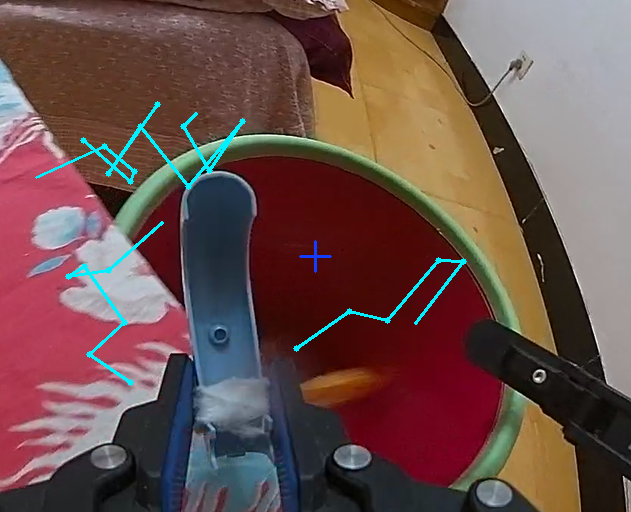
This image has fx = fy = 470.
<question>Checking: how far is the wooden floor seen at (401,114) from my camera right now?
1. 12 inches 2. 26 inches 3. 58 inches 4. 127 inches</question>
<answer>3</answer>
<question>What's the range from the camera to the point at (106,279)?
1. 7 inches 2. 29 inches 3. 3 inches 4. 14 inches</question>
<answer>1</answer>
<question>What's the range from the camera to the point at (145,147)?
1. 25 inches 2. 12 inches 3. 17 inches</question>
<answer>1</answer>
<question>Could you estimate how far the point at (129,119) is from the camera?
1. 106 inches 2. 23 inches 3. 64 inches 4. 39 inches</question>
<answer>2</answer>
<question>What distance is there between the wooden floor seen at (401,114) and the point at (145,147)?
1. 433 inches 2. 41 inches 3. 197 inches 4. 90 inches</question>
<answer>2</answer>
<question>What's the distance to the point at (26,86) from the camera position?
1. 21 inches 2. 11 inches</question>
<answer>1</answer>
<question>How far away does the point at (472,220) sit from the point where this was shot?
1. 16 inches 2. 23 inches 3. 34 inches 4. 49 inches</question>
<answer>4</answer>
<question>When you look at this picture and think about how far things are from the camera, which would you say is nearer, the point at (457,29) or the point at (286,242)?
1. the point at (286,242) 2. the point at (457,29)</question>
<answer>1</answer>
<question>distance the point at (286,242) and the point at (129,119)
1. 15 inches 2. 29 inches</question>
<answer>1</answer>
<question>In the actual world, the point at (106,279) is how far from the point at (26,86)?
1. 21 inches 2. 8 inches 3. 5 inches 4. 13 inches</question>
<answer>1</answer>
